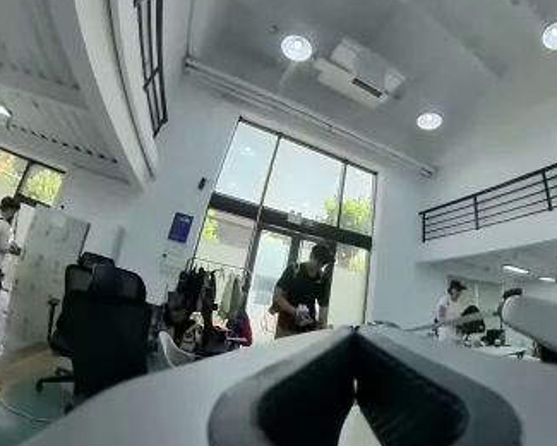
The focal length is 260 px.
how much further back is pixel (329,179) compared to pixel (163,98)
(Unit: feet)
Approx. 4.9 ft
Distance of pixel (458,74) from the lens? (Unit: feet)
Approx. 11.8 ft
What is the distance between the camera and pixel (453,74)? (Unit: feet)
Approx. 12.0 ft
How far away from the viewer does pixel (503,110) sit? (Unit: feet)
Approx. 11.7 ft
distance from camera to pixel (400,246)? (Unit: feet)
Approx. 16.2 ft
How far is pixel (473,156) from me, looking through this camera? (Unit: feet)
Approx. 13.2 ft
